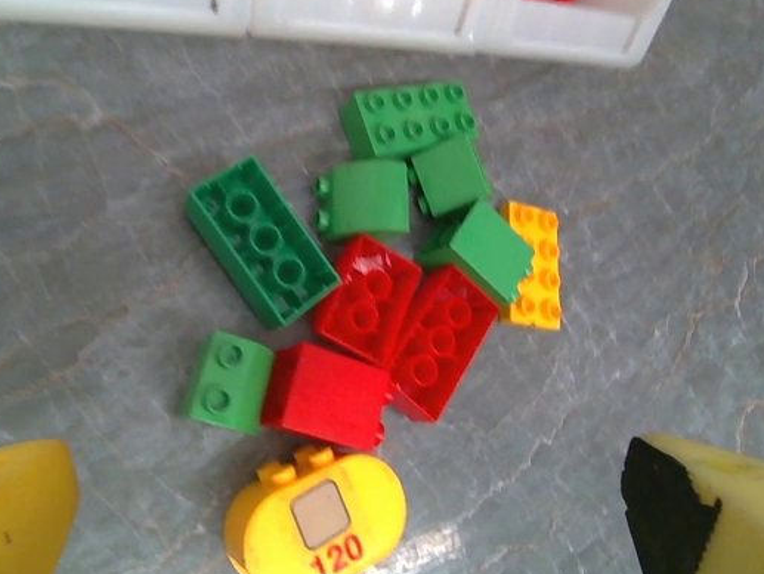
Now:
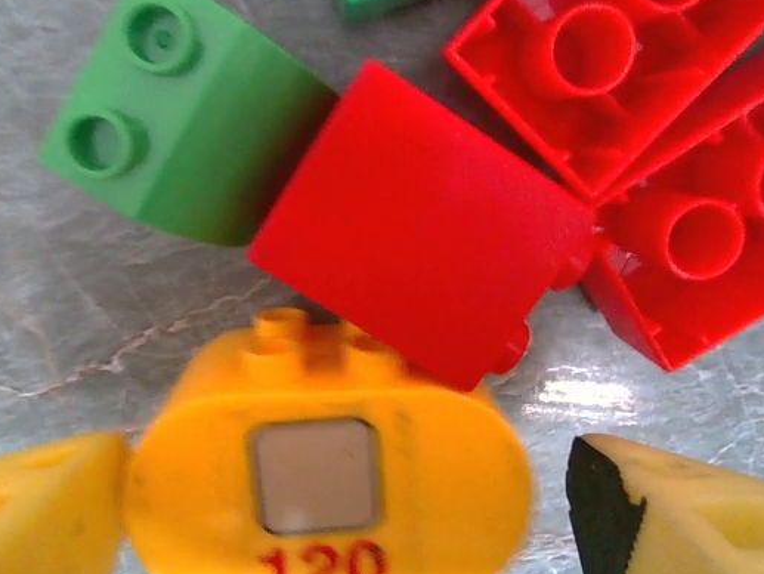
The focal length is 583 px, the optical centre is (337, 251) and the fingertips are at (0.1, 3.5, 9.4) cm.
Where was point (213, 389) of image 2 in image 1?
[268, 494]
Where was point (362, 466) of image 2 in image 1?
[337, 500]
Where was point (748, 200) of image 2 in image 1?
[431, 351]
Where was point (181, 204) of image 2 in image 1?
[245, 417]
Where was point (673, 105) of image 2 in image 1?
[395, 327]
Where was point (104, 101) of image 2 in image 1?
[213, 385]
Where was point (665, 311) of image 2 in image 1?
[425, 401]
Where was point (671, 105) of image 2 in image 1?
[395, 327]
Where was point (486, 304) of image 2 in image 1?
[365, 415]
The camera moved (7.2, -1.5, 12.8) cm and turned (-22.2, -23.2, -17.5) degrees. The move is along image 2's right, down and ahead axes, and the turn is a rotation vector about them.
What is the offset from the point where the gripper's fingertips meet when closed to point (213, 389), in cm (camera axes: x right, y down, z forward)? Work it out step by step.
Same point in image 1: (268, 494)
Lens distortion: small
With the camera's turn undone = (268, 494) rotated by (22.2, 23.2, 17.5) degrees = (471, 264)
Shift in x = 471 − 213 = 258 px
Pixels from centre = 471 − 337 = 134 px
Depth = (focal length × move right − pixels from centre × move ahead) / shift = (583 × 7.2 − 134 × 12.8) / 258 = (4197.6 − 1715.2) / 258 = 2482.4 / 258 = 9.6 cm
Right of the camera = (x − centre x) × depth / focal length = (213 − 337) × 9.6 / 583 = -2.0 cm
Down from the camera = (y − centre y) × depth / focal length = (389 − 251) × 9.6 / 583 = 2.3 cm
From the fingertips = (right, down, depth) − fingertips = (-2.0, 2.3, 9.6) − (0.1, 3.5, 9.4) = (-2.1, -1.2, 0.2) cm
Would the fingertips close on that exact spot? maybe
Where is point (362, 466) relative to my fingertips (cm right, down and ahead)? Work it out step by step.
Same point in image 1: (337, 500)
Lens distortion: small
With the camera's turn undone = (337, 500) rotated by (22.2, 23.2, 17.5) degrees = (533, 293)
Shift in y = 293 − 466 = -173 px
Pixels from centre = 293 − 251 = 42 px
Depth = (focal length × move down − pixels from centre × move ahead) / shift = (583 × (-1.5) − 42 × 12.8) / (-173) = (-874.5 − 537.6) / (-173) = -1412.1 / (-173) = 8.2 cm
Right of the camera = (x − centre x) × depth / focal length = (362 − 337) × 8.2 / 583 = 0.4 cm
Down from the camera = (y − centre y) × depth / focal length = (466 − 251) × 8.2 / 583 = 3.0 cm
From the fingertips = (right, down, depth) − fingertips = (0.4, 3.0, 8.2) − (0.1, 3.5, 9.4) = (0.3, -0.5, -1.2) cm
Would the fingertips close on that exact spot? yes
